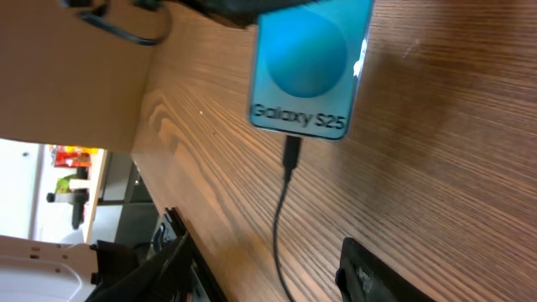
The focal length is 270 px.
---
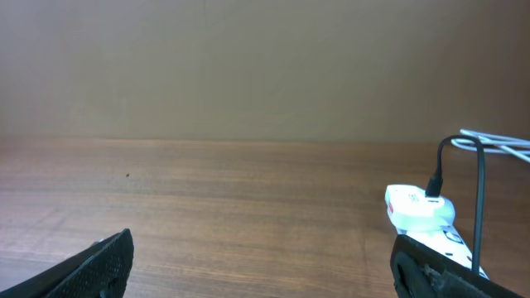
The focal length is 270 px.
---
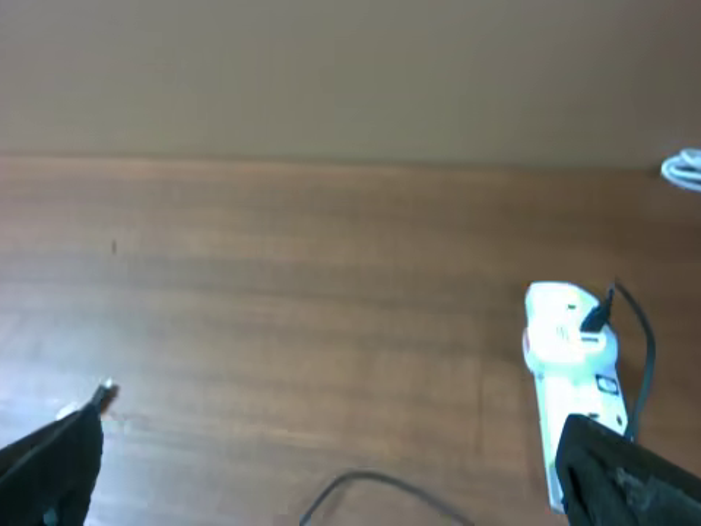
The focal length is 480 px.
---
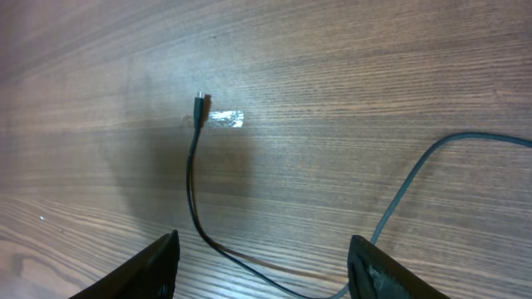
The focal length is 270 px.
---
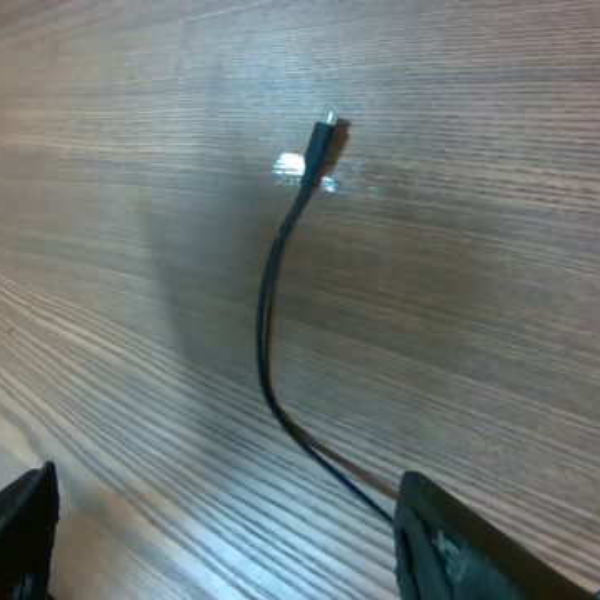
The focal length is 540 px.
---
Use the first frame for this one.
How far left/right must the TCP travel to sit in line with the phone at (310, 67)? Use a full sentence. Laterally, the phone at (310, 67) lies away from the gripper tips by 28 mm to the right.
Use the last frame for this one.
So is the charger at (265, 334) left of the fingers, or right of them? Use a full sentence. Aligning the TCP with the charger at (265, 334) requires a shift to the right.
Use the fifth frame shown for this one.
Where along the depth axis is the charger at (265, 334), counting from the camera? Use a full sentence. From the look of it, the charger at (265, 334) is 315 mm from the camera.
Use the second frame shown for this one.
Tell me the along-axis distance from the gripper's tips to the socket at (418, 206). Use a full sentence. In the gripper's forward direction, the gap from the tips to the socket at (418, 206) measures 190 mm.
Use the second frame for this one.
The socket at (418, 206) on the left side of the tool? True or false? false
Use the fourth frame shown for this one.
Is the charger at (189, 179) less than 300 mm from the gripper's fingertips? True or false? true
